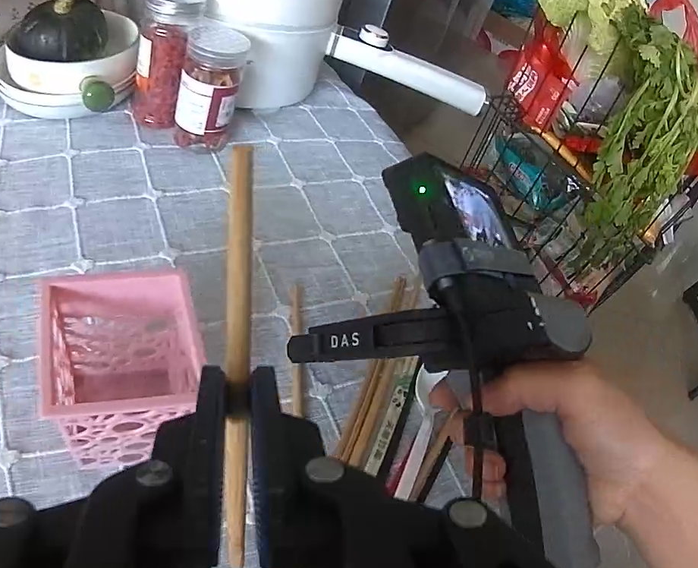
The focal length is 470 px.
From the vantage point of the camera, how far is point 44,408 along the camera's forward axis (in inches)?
6.20

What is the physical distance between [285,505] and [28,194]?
0.383 m

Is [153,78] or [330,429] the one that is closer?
[330,429]

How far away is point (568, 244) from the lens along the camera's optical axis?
57.6 centimetres

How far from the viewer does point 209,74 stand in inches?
14.80

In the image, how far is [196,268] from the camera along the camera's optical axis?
0.355m

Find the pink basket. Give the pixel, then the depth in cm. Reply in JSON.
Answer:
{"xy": [121, 348], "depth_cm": 25.6}

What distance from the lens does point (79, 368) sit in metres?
0.257

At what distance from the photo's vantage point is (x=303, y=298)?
37.8 centimetres

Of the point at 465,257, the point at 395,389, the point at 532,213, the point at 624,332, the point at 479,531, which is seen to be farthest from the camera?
the point at 624,332

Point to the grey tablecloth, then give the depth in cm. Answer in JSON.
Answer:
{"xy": [105, 204], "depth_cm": 35.6}

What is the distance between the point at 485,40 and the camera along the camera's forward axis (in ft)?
7.879

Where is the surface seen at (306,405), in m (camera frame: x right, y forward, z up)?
(-0.028, 0.319, -0.085)

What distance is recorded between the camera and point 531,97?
535mm

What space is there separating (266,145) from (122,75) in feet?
0.566

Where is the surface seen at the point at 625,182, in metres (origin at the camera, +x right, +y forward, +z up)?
(0.292, 0.412, 0.096)

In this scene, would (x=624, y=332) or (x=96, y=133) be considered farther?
(x=624, y=332)

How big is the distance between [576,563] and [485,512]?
0.499ft

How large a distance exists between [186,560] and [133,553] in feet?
0.038
